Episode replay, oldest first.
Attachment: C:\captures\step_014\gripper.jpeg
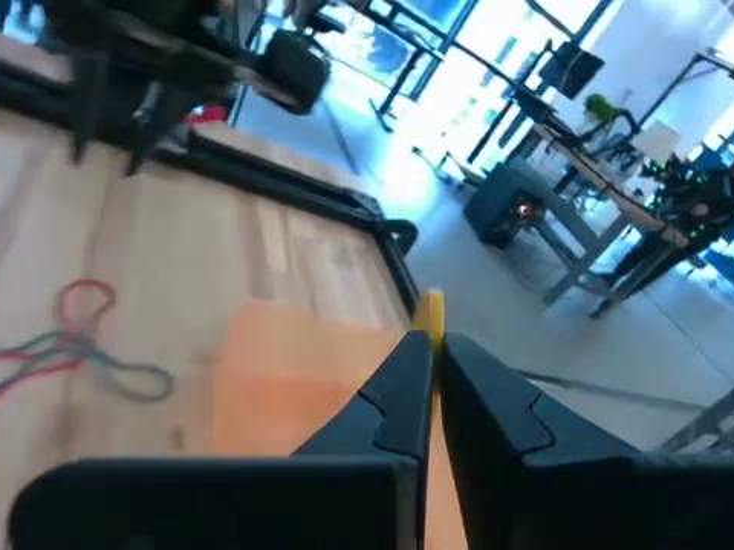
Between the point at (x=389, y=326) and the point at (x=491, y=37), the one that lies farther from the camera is the point at (x=491, y=37).
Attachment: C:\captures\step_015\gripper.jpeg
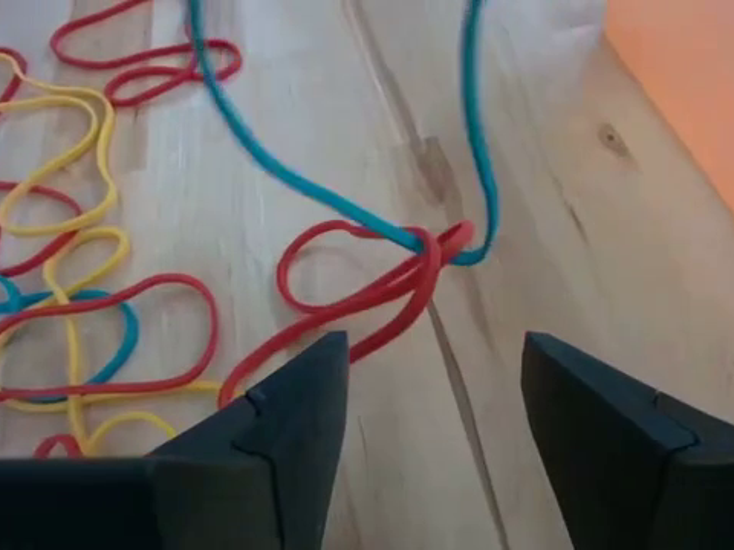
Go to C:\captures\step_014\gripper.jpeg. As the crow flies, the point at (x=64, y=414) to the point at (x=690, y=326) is 5.2 m.
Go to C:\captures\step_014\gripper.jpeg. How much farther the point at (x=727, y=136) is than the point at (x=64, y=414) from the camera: 4.0 m.
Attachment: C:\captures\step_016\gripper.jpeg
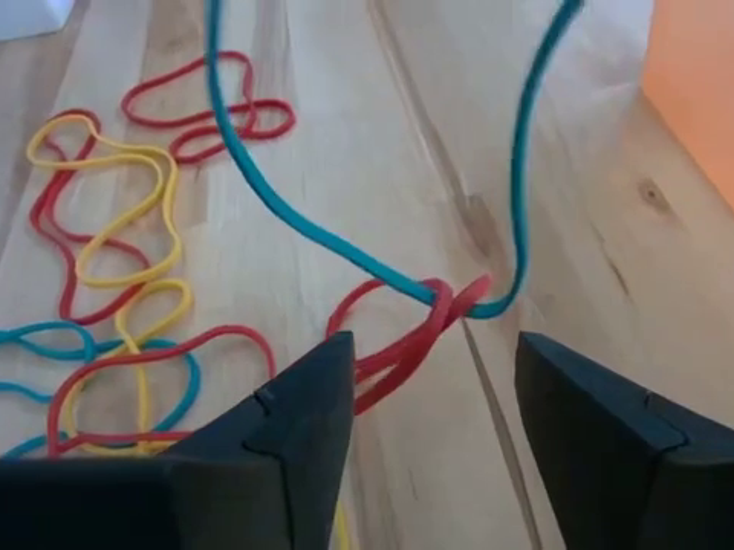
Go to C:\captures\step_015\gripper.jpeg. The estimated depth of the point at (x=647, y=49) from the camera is 0.2 m.
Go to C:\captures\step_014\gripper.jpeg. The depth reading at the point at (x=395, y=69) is 4.5 m.
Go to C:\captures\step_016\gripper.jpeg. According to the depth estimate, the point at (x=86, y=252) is 0.2 m from the camera.
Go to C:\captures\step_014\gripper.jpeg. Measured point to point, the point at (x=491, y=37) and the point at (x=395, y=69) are 0.9 m apart.
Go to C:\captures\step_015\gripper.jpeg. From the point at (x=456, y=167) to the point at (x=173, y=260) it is 0.1 m.
